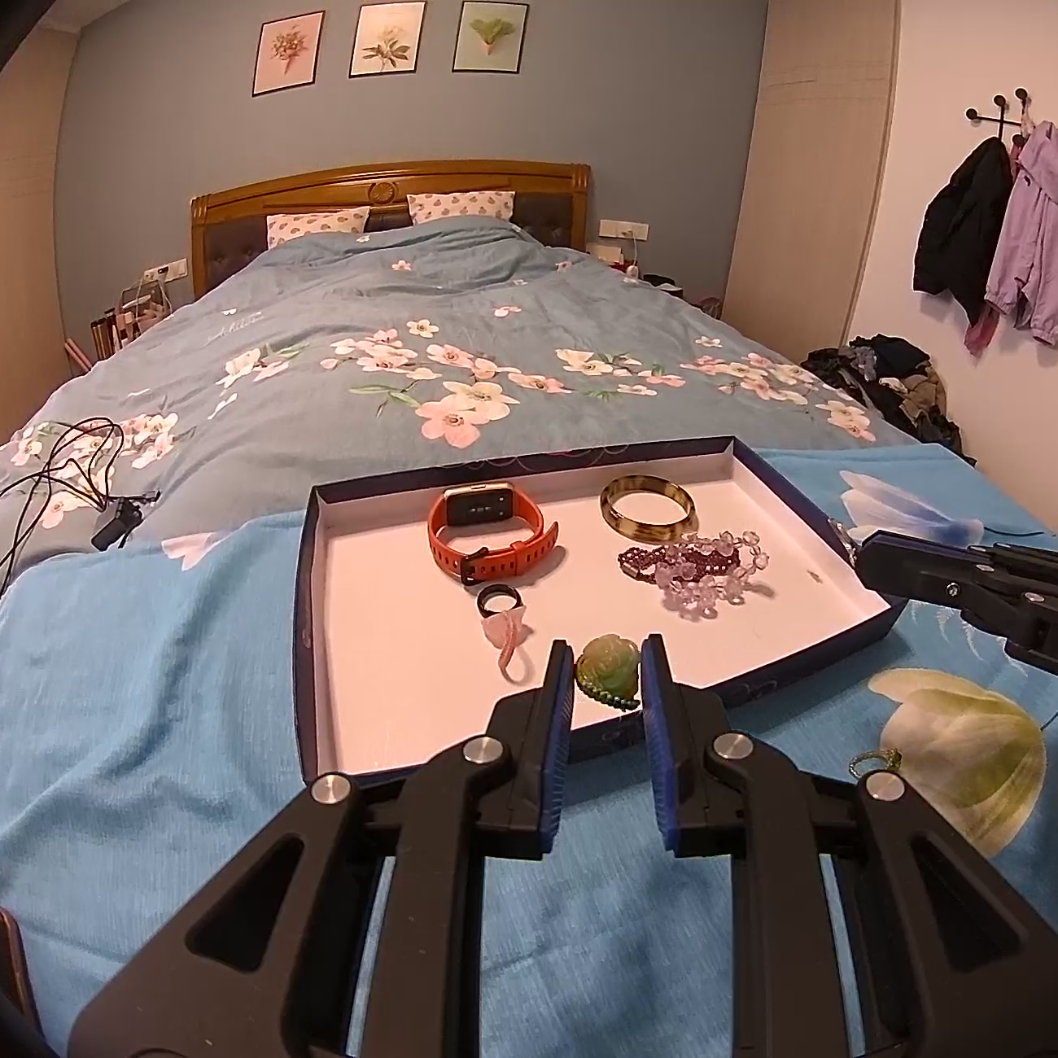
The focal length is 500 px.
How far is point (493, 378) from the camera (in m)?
0.648
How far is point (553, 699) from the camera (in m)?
0.098
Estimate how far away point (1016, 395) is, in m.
1.159
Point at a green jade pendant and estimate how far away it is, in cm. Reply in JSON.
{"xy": [608, 669], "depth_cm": 12.5}
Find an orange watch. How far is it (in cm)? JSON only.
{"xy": [488, 530], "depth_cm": 29.4}
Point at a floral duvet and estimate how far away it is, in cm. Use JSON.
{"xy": [435, 367], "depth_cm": 63.2}
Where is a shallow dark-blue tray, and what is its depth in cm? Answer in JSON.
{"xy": [309, 619], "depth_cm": 19.7}
